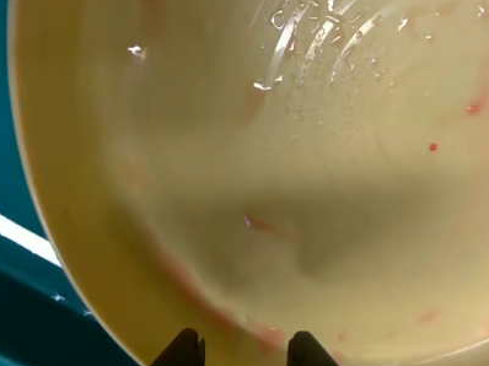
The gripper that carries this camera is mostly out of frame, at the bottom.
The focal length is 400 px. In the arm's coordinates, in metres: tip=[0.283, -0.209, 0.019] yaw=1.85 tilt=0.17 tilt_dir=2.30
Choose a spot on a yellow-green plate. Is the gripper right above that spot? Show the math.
Yellow-green plate: pixel (343, 172)
Where the gripper would land: (234, 295)
Error right in the image ≈ 0.029 m
Error up in the image ≈ 0.037 m
Image right, in the arm's axes = (cos(yaw), sin(yaw)) = (cos(1.85), sin(1.85)) = (-0.276, 0.961)
Image up, in the arm's axes = (-sin(yaw), cos(yaw)) = (-0.961, -0.276)
Move = error right × image right + error up × image up = 0.029 × (-0.276, 0.961) + 0.037 × (-0.961, -0.276) = (-0.044, 0.018) m
Target = tip + move = (0.283, -0.209) + (-0.044, 0.018) = (0.239, -0.191) m
Distance to move = √((-0.044)² + 0.018²) = 0.048 m
Lined up (within 0.02 m)? 0.048 ≥ 0.02, so no
